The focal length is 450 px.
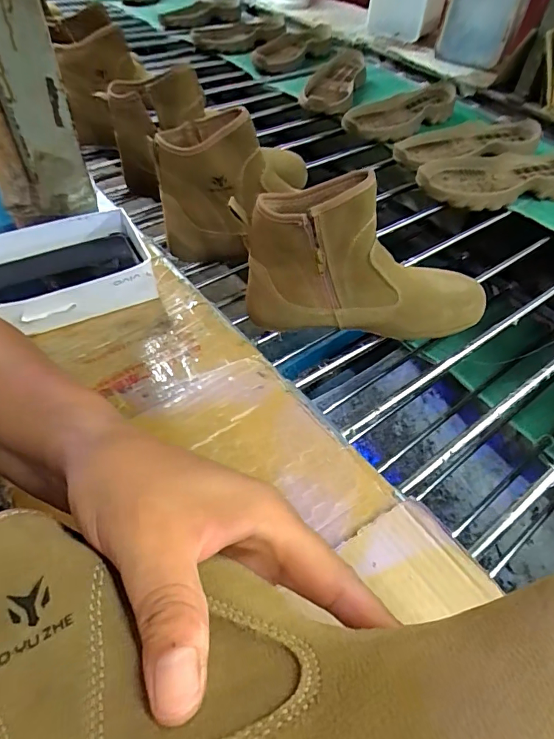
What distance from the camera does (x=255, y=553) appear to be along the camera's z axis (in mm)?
176

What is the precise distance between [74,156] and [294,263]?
241mm

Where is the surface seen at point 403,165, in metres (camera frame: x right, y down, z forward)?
(0.208, -0.337, 0.741)

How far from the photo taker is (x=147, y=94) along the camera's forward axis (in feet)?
1.832

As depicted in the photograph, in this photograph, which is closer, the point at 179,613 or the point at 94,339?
the point at 179,613

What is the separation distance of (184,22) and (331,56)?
0.357m

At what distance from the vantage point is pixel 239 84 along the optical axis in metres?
0.946

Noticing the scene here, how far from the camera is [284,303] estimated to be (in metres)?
0.438

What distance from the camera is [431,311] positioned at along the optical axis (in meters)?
0.457

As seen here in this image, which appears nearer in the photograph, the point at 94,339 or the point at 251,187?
the point at 94,339

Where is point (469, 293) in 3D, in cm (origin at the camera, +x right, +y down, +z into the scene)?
(20.0, -7.9, 46.7)

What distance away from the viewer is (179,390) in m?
0.394

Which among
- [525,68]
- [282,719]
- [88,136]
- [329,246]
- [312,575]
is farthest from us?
[525,68]

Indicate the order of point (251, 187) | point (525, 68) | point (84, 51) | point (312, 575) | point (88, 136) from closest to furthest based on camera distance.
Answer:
point (312, 575), point (251, 187), point (84, 51), point (88, 136), point (525, 68)

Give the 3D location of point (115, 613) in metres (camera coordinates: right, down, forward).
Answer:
(-0.053, 0.079, 0.146)

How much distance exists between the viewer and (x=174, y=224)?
525 mm

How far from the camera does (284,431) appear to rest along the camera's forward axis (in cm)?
36.6

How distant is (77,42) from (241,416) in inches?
23.91

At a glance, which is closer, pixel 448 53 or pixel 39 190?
pixel 39 190

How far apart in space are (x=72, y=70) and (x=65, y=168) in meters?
0.276

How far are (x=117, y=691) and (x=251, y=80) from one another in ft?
3.593

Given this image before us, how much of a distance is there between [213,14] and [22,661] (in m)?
1.290

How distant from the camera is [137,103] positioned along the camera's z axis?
54.3cm
